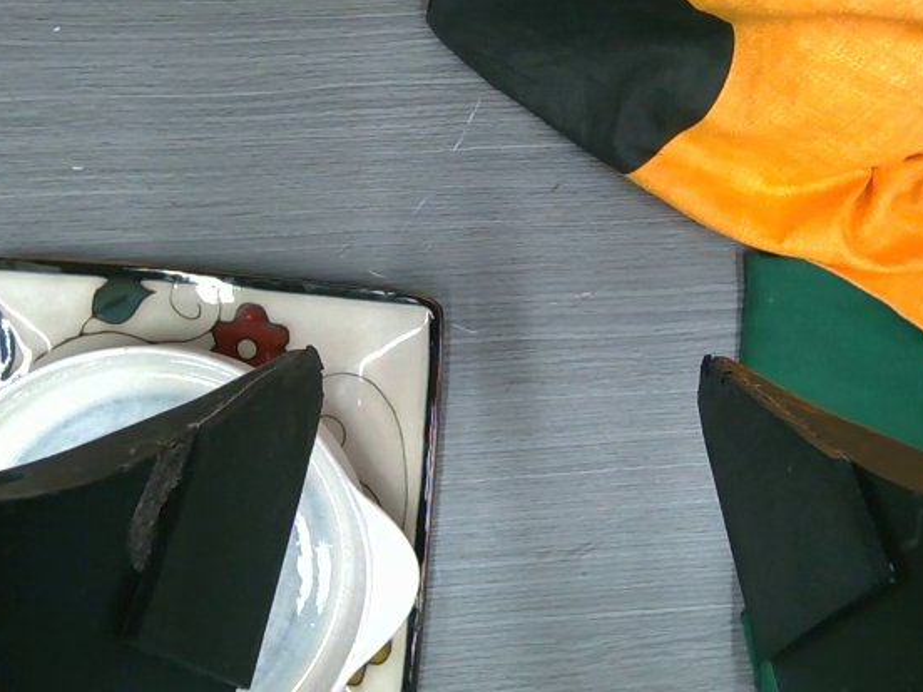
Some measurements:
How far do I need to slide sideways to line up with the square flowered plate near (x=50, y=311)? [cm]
20.0 centimeters to the left

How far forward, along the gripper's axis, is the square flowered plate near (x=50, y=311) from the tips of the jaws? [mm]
89 millimeters

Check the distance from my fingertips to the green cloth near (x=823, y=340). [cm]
20.4 centimeters

